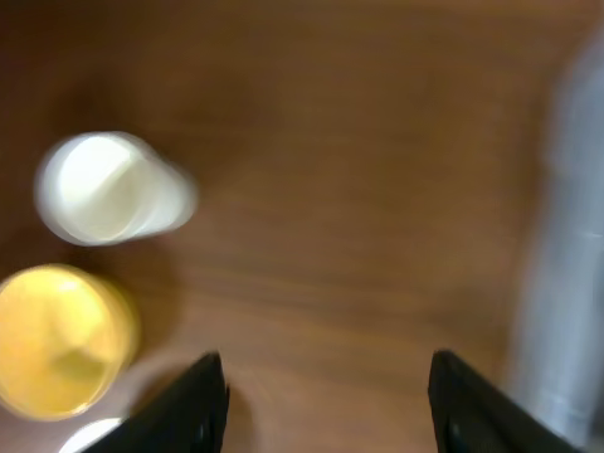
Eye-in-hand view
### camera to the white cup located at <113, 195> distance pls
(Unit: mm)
337 millimeters from the camera.

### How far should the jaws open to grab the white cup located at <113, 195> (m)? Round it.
Roughly 0.08 meters.

